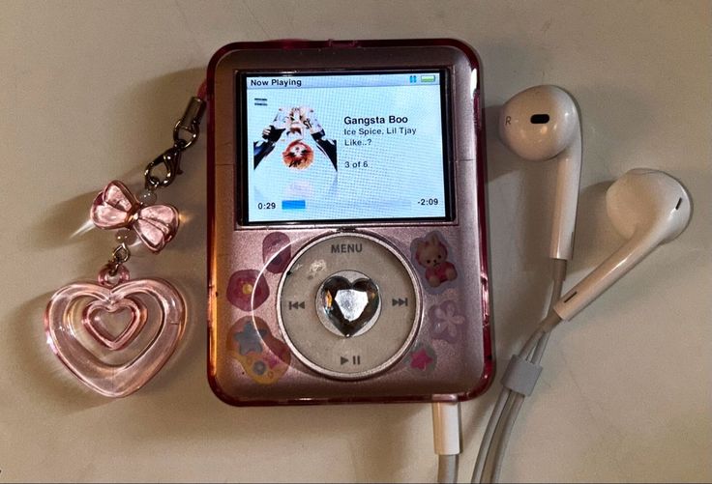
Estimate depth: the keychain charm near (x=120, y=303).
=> ~22.6 centimetres.
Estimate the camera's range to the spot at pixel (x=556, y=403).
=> ~22.6 centimetres.
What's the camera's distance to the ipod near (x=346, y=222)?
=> ~22.1 centimetres.
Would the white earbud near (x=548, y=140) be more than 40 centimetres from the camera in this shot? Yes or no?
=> No.
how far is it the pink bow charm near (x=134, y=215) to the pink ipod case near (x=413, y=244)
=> ~5.7 centimetres.
